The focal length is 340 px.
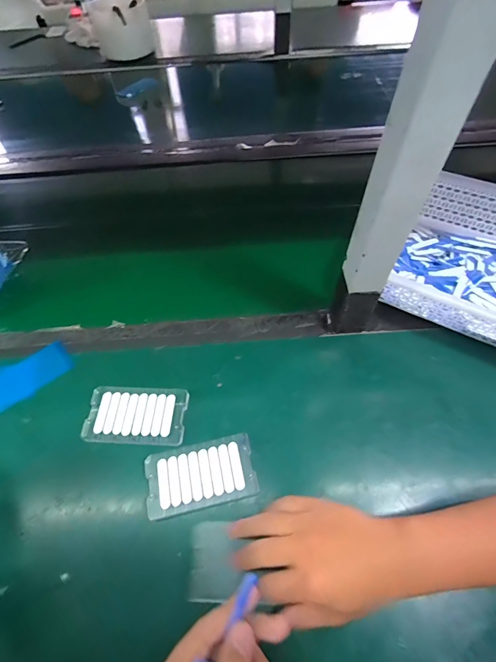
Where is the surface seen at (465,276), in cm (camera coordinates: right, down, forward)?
(32.4, -8.0, 49.8)

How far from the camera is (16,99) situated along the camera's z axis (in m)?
1.523

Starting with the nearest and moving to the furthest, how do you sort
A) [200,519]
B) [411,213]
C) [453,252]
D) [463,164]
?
[411,213] < [200,519] < [453,252] < [463,164]

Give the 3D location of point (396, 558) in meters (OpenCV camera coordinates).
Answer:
(0.125, 0.192, 0.283)

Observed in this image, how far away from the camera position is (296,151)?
0.720 m

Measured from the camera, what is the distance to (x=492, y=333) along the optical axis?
435 millimetres

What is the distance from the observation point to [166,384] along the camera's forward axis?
45.0 cm

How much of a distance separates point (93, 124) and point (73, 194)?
1126mm

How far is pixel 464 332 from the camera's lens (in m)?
0.462

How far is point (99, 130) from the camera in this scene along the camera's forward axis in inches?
68.50

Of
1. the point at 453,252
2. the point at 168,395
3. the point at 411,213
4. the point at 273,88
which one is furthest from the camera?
the point at 273,88

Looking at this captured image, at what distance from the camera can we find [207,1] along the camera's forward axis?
1282mm

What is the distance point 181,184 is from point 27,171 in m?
0.351

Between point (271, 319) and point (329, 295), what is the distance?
99 mm

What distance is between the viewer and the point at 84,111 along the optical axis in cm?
167.0

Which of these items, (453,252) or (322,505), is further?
(453,252)

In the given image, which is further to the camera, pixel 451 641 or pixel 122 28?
pixel 122 28

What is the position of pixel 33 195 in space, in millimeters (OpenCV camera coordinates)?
(-551, -348, 861)

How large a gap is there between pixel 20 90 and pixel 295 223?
5.246 ft

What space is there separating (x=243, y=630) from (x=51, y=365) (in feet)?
1.276

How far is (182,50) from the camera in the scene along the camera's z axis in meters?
1.396

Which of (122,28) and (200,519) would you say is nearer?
(200,519)

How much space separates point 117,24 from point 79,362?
1008 mm
